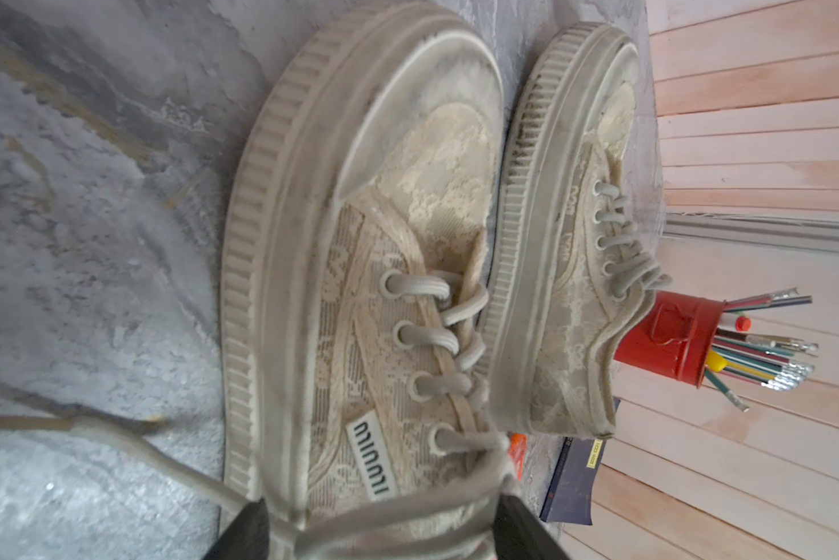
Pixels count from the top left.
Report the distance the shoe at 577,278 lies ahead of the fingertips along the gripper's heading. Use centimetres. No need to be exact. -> 15 centimetres
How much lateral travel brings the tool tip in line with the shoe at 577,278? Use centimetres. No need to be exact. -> right: 12 centimetres
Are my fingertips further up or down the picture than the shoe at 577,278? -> down
